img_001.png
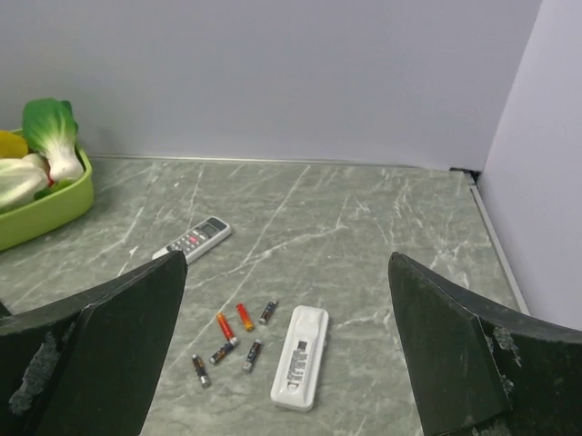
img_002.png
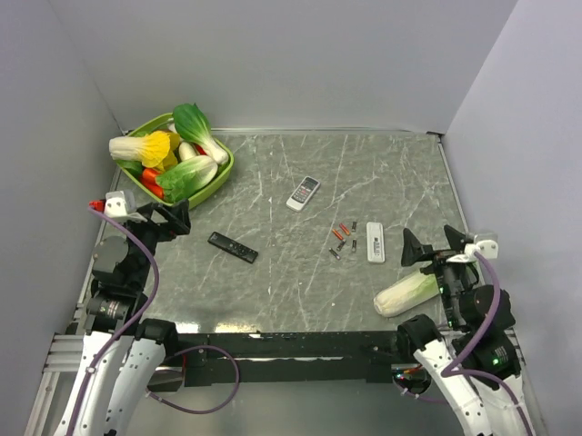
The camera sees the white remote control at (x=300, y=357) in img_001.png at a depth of 42.7 centimetres.
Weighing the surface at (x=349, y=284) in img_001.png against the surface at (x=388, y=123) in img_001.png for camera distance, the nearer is the surface at (x=349, y=284) in img_001.png.
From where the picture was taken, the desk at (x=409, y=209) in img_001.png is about 66.5 centimetres away.
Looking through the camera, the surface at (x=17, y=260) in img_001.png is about 60.6 centimetres away.
